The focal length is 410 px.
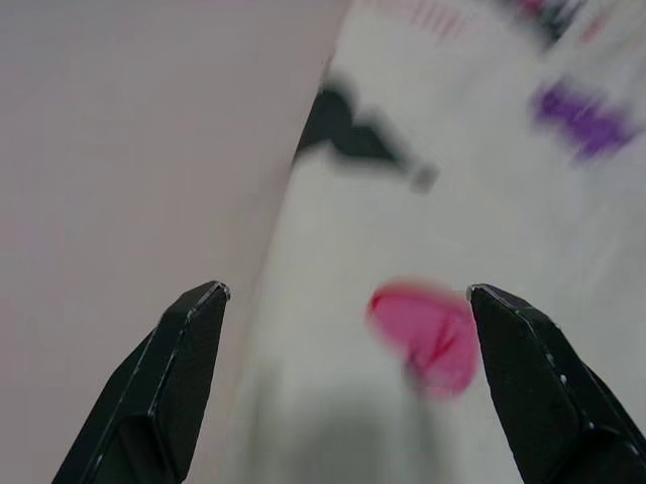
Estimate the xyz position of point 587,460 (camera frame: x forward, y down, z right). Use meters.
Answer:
(0.066, 0.036, 0.042)

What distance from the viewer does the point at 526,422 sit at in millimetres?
80

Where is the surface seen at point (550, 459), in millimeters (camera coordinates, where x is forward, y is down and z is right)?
(72, 39, 40)

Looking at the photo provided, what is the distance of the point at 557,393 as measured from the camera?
71 mm

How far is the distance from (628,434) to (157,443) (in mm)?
74

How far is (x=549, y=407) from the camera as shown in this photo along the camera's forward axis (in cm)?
7.3

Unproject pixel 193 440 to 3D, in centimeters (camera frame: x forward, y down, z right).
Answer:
(8.2, 4.0, -2.6)

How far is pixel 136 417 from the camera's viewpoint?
64 millimetres

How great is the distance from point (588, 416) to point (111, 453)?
7.3 cm

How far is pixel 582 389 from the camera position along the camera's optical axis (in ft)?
0.225

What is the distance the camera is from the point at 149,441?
67 mm

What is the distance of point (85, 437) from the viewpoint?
0.062 m

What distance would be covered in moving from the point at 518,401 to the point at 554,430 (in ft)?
0.041

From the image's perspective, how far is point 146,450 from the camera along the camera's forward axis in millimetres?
68

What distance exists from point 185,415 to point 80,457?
0.020 m

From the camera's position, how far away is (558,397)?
2.77 inches

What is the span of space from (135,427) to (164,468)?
0.012 meters
